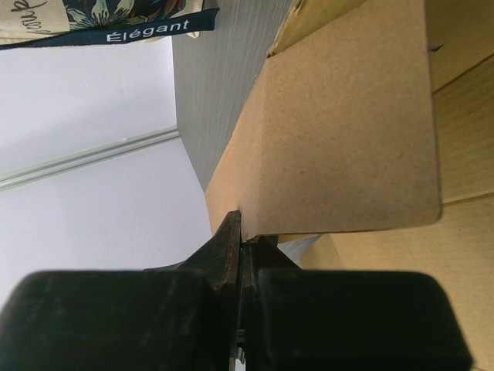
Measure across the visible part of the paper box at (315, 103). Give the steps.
Actual size ≈ 5.5 cm
Endpoints: (310, 34), (325, 231)
Apparent size = √((325 − 310)² + (231 − 34)²) = 198 px
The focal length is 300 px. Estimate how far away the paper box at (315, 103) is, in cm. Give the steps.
Depth = focal length × actual size / apparent size = 300 × 5.5 / 198 = 8.3 cm
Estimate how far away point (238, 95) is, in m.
0.346
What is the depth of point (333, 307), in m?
0.032
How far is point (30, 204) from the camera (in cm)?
74.9
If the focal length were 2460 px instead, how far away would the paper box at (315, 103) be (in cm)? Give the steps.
Depth = focal length × actual size / apparent size = 2460 × 5.5 / 198 = 68.3 cm
